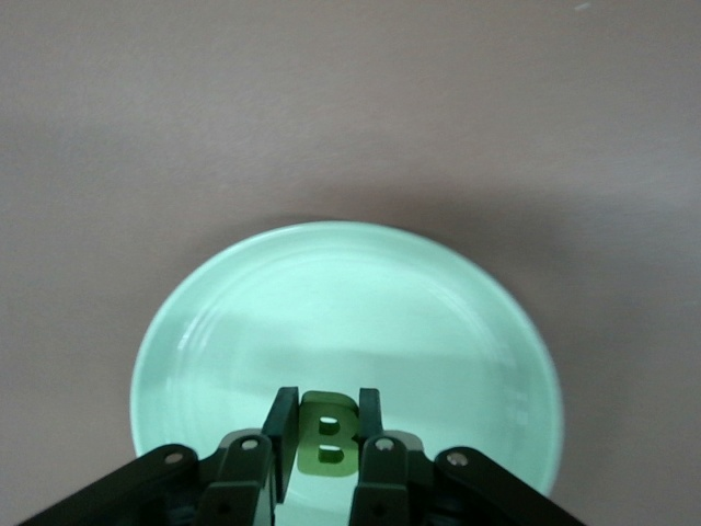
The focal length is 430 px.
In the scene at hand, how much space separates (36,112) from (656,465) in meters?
0.35

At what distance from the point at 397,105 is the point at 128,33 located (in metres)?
0.13

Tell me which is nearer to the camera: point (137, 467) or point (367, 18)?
point (137, 467)

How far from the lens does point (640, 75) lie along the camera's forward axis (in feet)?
0.60

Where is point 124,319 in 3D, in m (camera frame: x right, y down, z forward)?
(-0.119, 0.027, 0.219)

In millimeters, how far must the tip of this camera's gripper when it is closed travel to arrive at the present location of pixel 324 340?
54

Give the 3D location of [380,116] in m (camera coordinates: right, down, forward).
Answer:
(0.012, -0.069, 0.193)

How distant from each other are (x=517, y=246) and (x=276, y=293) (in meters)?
0.12

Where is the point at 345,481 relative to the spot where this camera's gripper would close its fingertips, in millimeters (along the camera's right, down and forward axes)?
(6, 52, 62)

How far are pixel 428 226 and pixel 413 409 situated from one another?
0.306ft

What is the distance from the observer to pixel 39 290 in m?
0.22

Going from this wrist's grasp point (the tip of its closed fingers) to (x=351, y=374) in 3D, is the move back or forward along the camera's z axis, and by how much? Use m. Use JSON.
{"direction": "forward", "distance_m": 0.051}

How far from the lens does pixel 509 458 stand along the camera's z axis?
0.21 m

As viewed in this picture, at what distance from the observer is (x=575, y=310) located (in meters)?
0.20

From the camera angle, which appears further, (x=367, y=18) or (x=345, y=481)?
(x=345, y=481)

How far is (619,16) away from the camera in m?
0.18

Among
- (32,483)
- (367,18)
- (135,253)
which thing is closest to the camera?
(367,18)

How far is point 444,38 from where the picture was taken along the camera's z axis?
18.4 centimetres

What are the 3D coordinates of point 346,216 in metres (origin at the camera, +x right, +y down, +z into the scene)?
(-0.004, -0.024, 0.202)

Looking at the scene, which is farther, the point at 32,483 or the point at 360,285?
the point at 32,483

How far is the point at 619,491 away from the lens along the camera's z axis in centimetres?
22.3

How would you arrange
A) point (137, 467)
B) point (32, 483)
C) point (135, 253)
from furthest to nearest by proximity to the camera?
1. point (32, 483)
2. point (135, 253)
3. point (137, 467)

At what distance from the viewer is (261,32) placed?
0.617ft

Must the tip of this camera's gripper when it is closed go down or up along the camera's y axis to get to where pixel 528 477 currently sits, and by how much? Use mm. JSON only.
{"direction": "down", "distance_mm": 37}

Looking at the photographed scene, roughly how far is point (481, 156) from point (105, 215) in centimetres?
18.3

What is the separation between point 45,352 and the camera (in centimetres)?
22.5

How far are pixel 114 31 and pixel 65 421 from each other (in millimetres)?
204
